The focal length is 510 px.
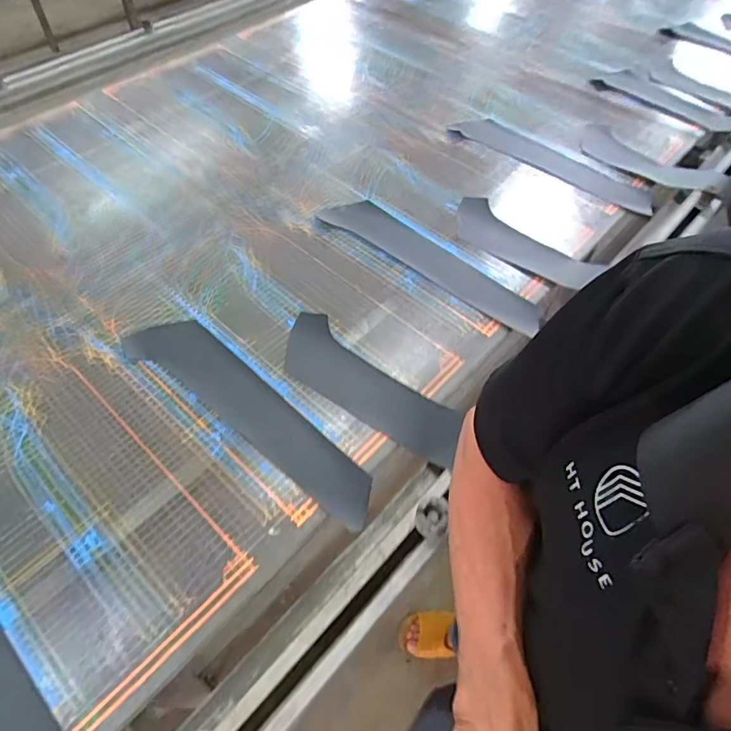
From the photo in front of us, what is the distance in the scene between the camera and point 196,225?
86.5cm

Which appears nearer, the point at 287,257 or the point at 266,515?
the point at 266,515

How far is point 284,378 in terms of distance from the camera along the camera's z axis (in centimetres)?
69.5

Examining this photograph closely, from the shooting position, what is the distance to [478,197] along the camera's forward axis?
2.924ft

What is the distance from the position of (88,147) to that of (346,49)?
0.652 meters

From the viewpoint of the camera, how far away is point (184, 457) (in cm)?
63.0

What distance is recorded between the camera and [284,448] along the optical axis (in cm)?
63.8

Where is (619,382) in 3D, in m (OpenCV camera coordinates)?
(0.125, 0.009, 0.249)

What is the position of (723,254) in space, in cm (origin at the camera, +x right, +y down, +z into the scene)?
(15.8, -4.9, 22.4)

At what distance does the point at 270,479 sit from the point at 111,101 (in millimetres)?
934

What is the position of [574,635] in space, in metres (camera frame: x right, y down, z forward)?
(0.117, 0.152, 0.284)

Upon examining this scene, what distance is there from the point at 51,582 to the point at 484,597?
0.461 meters

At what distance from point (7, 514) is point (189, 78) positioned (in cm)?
97.6

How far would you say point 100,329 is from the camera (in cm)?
73.5

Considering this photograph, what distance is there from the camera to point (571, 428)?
28.4 centimetres

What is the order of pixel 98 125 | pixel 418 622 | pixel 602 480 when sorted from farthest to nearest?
pixel 418 622
pixel 98 125
pixel 602 480

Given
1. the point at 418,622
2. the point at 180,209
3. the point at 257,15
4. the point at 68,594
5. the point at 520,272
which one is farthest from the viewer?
the point at 257,15

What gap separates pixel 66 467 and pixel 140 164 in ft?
2.005

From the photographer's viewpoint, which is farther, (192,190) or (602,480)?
(192,190)

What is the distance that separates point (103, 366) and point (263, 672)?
446 millimetres

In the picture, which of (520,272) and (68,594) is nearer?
(68,594)

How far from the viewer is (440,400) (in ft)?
2.203

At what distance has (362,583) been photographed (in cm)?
53.0
